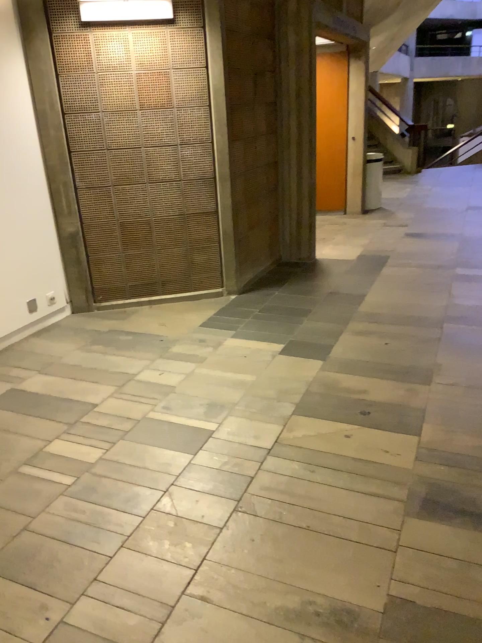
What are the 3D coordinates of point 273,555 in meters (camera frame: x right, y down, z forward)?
(0.11, 0.82, 1.82)

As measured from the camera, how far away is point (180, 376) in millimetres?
3088

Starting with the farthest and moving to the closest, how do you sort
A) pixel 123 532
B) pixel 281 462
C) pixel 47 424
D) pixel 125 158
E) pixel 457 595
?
1. pixel 125 158
2. pixel 47 424
3. pixel 281 462
4. pixel 123 532
5. pixel 457 595

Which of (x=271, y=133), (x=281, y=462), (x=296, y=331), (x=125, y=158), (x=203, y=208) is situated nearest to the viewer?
(x=281, y=462)

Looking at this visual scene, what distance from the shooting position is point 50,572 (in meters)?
1.79

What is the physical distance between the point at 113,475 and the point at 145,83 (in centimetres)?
275

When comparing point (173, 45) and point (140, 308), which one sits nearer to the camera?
point (173, 45)

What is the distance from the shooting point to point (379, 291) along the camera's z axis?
431cm

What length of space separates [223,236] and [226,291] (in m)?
0.47

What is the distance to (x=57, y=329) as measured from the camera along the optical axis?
153 inches

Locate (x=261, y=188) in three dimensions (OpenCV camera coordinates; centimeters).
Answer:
(19, -111, 470)

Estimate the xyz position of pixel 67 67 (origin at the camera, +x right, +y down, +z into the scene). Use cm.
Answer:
(-116, -167, 361)

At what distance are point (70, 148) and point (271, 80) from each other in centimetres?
183

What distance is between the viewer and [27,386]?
306 cm

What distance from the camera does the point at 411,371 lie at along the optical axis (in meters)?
3.00

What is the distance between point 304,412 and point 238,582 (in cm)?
107

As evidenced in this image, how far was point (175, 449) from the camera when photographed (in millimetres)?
2420

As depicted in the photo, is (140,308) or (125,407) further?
(140,308)

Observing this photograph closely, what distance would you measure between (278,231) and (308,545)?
3.49 m

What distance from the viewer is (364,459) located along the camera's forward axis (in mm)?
2277

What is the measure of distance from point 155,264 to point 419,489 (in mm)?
2765

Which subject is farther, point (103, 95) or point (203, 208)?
point (203, 208)

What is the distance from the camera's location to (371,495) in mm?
2070
